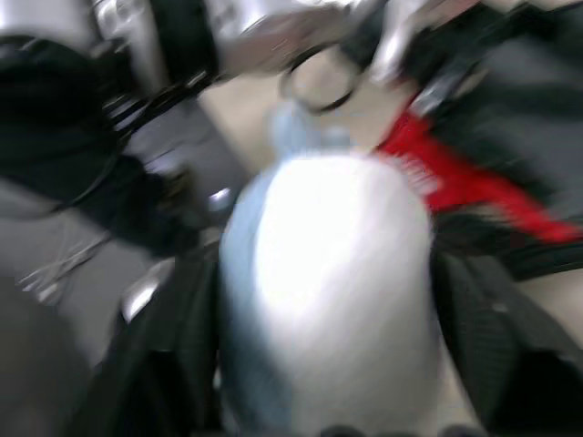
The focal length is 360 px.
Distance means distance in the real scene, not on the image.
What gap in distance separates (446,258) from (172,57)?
211mm

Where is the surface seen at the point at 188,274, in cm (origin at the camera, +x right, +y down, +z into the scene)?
(-2.2, 1.2, 8.0)

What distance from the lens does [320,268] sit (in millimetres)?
74

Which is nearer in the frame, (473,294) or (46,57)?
(473,294)

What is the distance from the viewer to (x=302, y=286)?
0.238ft

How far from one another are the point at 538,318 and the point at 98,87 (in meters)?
0.25

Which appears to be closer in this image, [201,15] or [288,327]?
[288,327]

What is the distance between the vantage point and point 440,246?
0.292 ft

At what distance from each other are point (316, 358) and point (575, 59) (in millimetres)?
277

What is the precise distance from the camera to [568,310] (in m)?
0.22

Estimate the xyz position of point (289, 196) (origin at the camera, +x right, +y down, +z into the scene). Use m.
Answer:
(0.001, -0.005, 0.086)

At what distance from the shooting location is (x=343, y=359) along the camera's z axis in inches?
2.79

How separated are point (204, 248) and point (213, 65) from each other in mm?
187

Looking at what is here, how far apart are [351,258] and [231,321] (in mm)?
30

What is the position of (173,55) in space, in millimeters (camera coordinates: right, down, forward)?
(-71, -103, 224)

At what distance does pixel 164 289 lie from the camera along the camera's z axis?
3.02 inches

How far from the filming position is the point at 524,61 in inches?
9.21

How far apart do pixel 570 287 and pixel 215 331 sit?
0.24 metres

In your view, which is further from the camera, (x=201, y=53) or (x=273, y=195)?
(x=201, y=53)

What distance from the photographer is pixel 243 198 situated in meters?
0.09

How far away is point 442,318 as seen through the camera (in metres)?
0.09
